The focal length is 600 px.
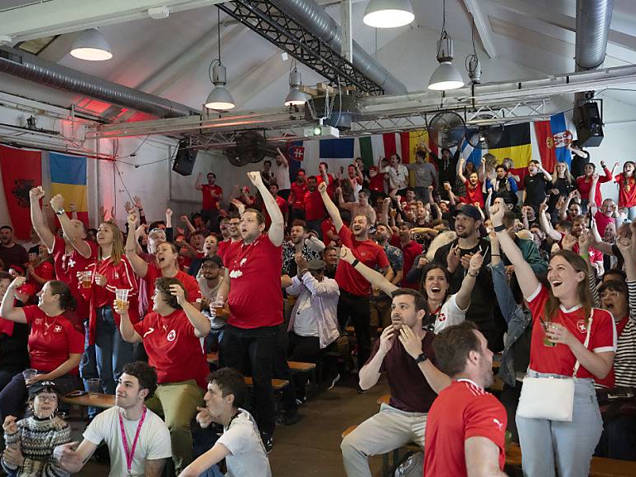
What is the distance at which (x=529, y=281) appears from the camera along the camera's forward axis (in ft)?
9.97

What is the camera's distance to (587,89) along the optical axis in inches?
330

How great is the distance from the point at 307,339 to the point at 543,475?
3.30 meters

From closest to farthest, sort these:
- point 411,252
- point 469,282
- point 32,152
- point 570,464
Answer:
point 570,464 < point 469,282 < point 411,252 < point 32,152

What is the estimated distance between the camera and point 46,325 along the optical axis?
435 cm

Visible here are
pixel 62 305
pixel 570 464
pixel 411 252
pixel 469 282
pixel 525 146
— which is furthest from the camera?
pixel 525 146

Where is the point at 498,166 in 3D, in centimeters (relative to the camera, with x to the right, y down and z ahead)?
(336, -135, 1134)

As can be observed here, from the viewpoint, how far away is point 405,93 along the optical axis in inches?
380

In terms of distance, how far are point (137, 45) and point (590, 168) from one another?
793 cm

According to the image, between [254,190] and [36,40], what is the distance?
6531 millimetres

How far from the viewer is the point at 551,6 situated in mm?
8341

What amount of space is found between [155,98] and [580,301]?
31.4 feet

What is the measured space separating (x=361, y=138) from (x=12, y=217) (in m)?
7.58

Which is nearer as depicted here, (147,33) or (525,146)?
(147,33)

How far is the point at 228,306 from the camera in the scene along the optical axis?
4.46 m

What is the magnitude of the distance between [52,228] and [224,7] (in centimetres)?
537

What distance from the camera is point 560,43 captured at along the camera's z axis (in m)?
9.92

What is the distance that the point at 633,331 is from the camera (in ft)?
12.3

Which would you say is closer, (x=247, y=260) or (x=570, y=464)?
(x=570, y=464)

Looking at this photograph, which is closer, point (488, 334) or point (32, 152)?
point (488, 334)

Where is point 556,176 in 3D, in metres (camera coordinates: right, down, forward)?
(4.02, -1.05, 10.33)

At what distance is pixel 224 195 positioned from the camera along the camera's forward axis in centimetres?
1497

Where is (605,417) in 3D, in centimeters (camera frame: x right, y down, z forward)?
(161, 101, 343)
